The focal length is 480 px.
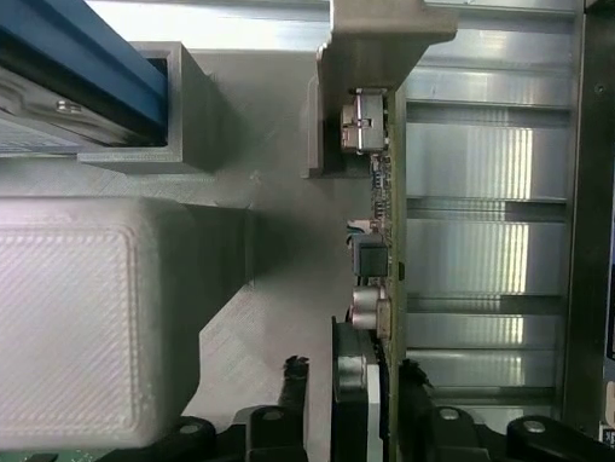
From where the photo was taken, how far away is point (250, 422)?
0.336ft

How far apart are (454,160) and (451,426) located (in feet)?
0.406

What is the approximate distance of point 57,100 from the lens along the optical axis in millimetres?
102

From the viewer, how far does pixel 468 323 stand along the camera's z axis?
0.198 m

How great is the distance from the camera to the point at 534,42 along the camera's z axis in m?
0.193

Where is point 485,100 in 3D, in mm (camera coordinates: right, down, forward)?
(74, -54, 194)

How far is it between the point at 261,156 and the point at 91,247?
14.4cm

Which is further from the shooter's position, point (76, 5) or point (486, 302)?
point (486, 302)

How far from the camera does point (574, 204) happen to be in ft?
0.589

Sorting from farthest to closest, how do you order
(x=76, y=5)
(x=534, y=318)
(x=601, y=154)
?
1. (x=534, y=318)
2. (x=601, y=154)
3. (x=76, y=5)

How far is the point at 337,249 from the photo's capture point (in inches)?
7.59

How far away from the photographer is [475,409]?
20.0 centimetres

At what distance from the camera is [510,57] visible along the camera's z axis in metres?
0.194

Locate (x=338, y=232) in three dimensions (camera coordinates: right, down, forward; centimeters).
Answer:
(1.3, 0.1, 19.2)

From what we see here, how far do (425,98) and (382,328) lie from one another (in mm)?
115

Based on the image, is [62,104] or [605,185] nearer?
[62,104]

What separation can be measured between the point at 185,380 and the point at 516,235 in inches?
6.74

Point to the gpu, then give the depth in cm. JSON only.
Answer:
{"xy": [375, 257], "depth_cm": 11.9}
